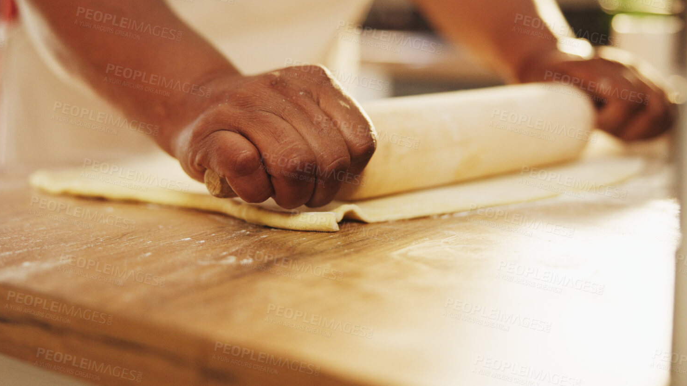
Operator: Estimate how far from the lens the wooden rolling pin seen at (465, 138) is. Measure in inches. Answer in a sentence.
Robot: The camera is separated from the wooden rolling pin seen at (465, 138) by 19.2 inches.
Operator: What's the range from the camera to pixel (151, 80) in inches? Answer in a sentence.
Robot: The photo places pixel (151, 80) at a depth of 16.1 inches.
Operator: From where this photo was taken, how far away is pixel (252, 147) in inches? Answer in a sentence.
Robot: As far as I can tell, pixel (252, 147) is 13.9 inches from the camera.
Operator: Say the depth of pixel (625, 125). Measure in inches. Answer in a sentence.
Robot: Measured from the camera, pixel (625, 125) is 24.8 inches away.
